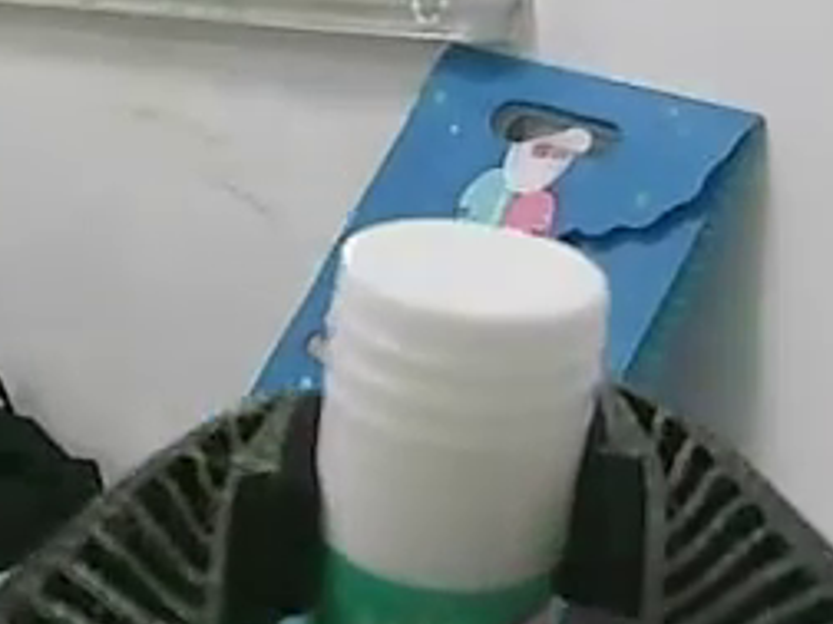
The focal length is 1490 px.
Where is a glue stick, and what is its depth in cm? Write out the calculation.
Position in the image: (464, 328)
Edge pixels: (327, 568), (550, 590)
Span in pixels = sqrt((550 - 327)^2 + (590 - 568)^2) = 224 px
Real span: about 1.9 cm
Distance from the camera = focal length * real span / span in pixels = 1490 * 1.9 / 224 = 12.6 cm
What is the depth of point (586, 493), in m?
0.124
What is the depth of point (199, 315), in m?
0.845
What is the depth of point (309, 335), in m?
0.638
